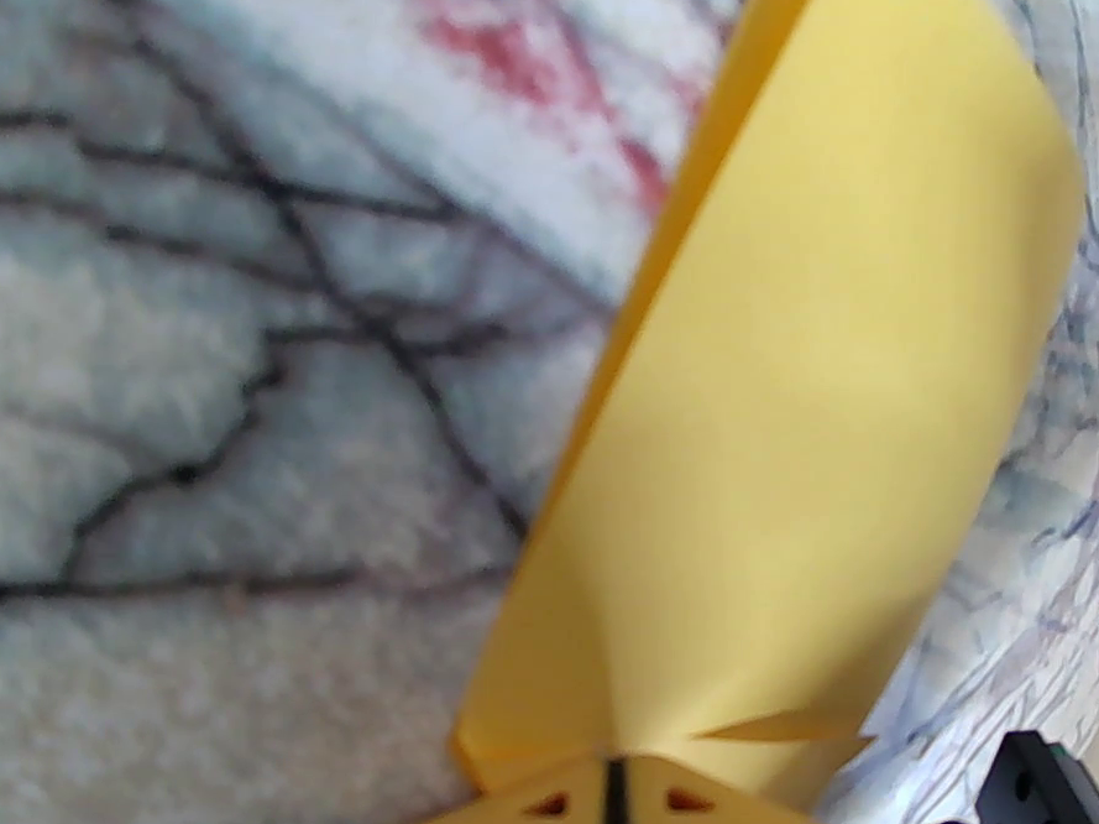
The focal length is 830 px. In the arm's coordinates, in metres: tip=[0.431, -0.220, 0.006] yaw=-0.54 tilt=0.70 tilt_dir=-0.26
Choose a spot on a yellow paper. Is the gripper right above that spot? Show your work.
Yellow paper: pixel (797, 412)
Spot straight below the gripper: (573, 758)
Offset right in the image ≈ 0.031 m
Offset up in the image ≈ 0.038 m
Image right, in the arm's axes = (cos(yaw), sin(yaw)) = (cos(-0.54), sin(-0.54)) = (0.858, -0.514)
Image up, in the arm's axes = (-sin(yaw), cos(yaw)) = (0.514, 0.858)
Move = offset right × image right + offset up × image up = 0.031 × (0.858, -0.514) + 0.038 × (0.514, 0.858) = (0.046, 0.017) m
Target = tip + move = (0.431, -0.220) + (0.046, 0.017) = (0.477, -0.203) m
Length of the move = √(0.046² + 0.017²) = 0.049 m
Lined up (within 0.02 m)? 0.049 ≥ 0.02, so no
